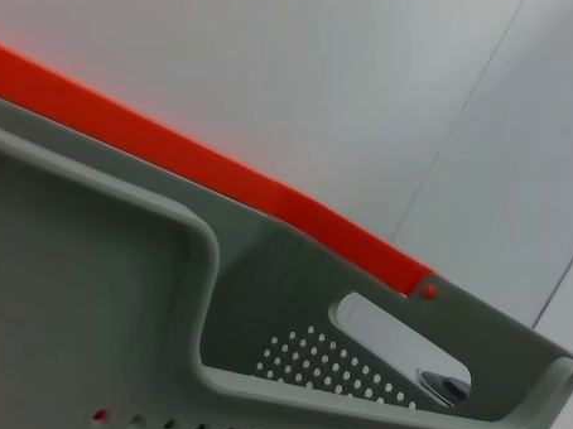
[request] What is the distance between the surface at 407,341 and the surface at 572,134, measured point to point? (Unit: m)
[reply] approx. 0.272m
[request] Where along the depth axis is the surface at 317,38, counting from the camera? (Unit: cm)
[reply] approx. 51.0cm
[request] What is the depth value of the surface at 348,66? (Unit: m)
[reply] approx. 0.537m
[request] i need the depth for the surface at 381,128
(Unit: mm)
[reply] approx. 587mm
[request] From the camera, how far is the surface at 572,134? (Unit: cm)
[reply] approx. 77.9cm
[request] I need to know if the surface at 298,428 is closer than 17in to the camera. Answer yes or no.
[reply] yes
